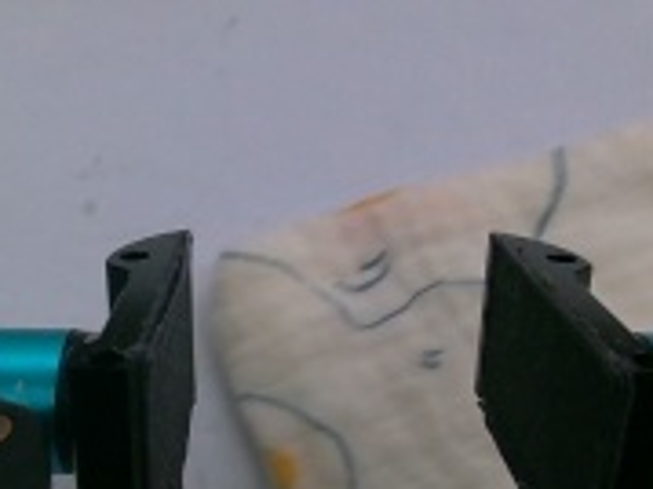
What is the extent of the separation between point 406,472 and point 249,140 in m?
0.079

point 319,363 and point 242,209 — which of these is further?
point 242,209

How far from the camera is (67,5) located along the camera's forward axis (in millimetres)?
195

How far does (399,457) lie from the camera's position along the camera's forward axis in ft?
0.425

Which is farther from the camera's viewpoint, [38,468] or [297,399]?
[297,399]

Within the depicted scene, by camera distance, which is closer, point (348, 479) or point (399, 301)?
point (348, 479)

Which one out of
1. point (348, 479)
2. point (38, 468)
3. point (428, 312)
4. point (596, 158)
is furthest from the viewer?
point (596, 158)

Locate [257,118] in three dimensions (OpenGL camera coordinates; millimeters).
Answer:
(-16, 28, -176)

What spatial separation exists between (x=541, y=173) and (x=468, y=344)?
0.161 ft

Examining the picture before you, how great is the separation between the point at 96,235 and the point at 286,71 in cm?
6.4

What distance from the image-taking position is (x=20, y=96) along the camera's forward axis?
0.568 feet

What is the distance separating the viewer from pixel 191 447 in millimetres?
126

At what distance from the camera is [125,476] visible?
0.239 feet

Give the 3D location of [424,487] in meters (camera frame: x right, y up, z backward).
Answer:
(0.015, -0.039, -0.127)

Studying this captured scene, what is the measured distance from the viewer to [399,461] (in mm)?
129

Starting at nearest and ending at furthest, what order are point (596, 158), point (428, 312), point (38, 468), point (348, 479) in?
point (38, 468) < point (348, 479) < point (428, 312) < point (596, 158)

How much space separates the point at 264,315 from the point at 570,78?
0.101m

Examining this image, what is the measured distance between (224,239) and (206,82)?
4.7 cm

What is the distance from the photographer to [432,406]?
13.6 cm

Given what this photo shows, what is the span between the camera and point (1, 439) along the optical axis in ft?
0.213

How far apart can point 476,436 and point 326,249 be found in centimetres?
4.5

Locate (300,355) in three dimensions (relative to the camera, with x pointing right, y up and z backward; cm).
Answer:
(-0.5, -2.0, -14.0)

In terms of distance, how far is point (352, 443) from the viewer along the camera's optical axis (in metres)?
0.130
